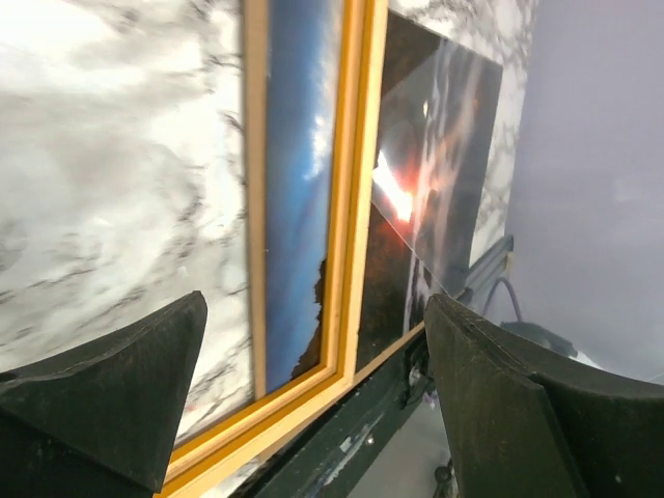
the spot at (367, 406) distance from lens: 42.9 centimeters.
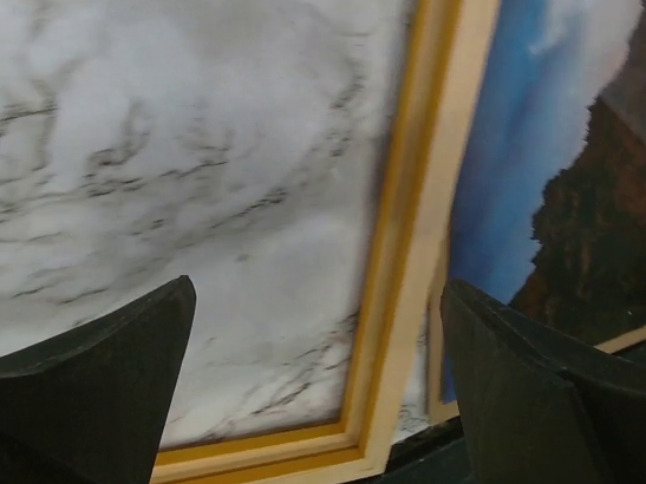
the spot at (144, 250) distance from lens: 17.4 centimeters.
